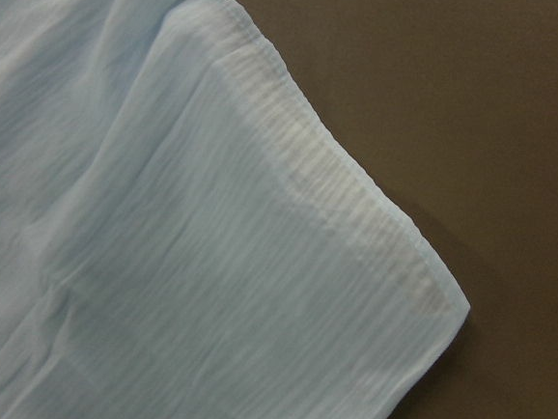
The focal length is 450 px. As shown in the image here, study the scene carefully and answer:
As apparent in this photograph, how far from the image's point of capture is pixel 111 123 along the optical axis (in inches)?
9.00

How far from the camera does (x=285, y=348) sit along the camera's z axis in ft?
0.631

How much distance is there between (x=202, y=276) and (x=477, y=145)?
0.449ft

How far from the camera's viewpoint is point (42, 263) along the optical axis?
21.6 cm

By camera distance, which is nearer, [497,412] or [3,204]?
[497,412]

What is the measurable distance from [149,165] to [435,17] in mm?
155

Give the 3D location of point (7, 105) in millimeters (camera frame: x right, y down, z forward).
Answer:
(-145, -55, 237)

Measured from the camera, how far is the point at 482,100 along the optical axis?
0.662 feet

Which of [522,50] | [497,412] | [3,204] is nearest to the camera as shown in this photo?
[497,412]

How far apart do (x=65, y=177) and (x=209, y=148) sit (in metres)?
0.073

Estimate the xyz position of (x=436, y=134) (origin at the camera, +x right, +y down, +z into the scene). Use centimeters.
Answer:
(7.1, -3.4, 20.2)

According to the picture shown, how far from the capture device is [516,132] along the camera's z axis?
19.6cm

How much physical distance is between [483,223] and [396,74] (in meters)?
0.079

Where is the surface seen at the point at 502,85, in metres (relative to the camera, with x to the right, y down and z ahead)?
(0.101, -0.056, 0.202)

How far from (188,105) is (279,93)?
0.045 metres

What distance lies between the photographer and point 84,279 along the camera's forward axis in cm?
21.0

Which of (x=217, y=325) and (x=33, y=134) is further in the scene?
(x=33, y=134)

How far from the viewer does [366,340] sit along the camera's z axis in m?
0.188

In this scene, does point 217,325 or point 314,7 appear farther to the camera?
point 314,7

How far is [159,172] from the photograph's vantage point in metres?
0.215

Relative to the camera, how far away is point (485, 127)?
19.9 cm

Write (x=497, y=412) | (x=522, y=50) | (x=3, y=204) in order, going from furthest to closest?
(x=3, y=204) > (x=522, y=50) > (x=497, y=412)

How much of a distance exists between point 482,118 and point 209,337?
156 mm
